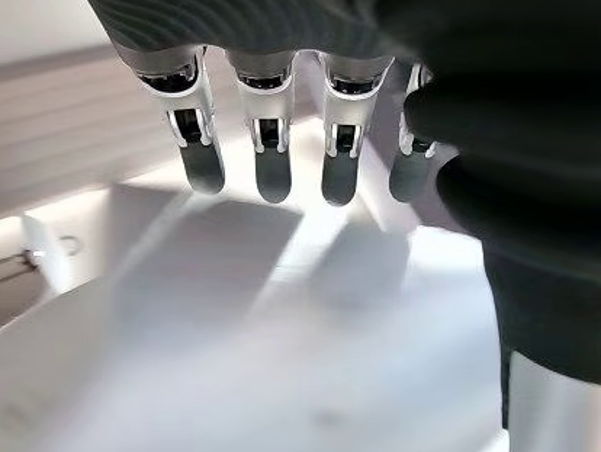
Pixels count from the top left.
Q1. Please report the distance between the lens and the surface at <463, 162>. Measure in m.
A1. 0.070 metres.

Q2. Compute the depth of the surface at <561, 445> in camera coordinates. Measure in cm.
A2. 6.9 centimetres.

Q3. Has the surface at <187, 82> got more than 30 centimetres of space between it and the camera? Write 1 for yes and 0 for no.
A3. 0

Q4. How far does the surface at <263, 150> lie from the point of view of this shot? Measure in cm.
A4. 17.7 centimetres.

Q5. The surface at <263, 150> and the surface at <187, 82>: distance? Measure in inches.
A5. 2.1 inches.

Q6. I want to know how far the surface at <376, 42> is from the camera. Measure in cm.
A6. 7.7 centimetres.

